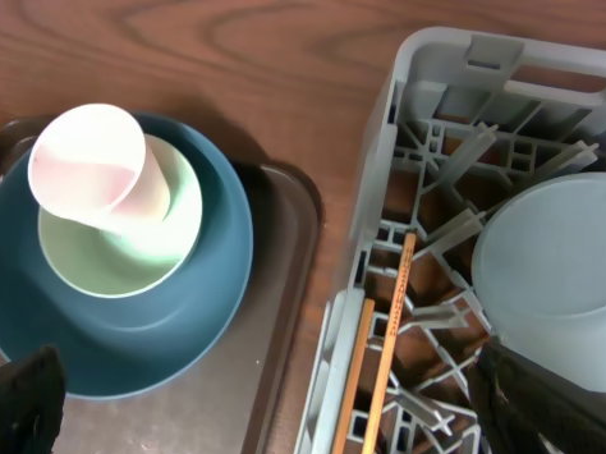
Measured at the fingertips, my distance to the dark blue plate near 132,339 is 0.244 m.
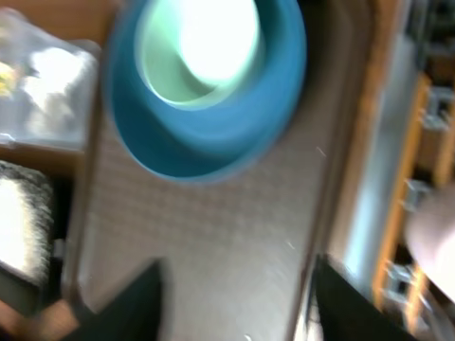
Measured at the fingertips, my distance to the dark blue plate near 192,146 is 0.231 m.
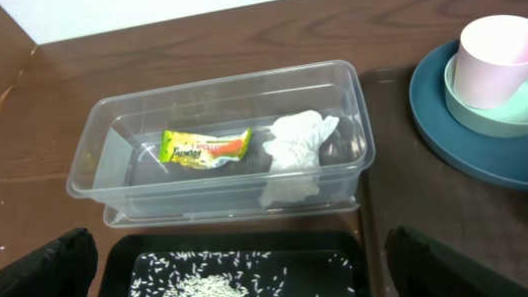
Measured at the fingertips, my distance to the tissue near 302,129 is 0.311 m.
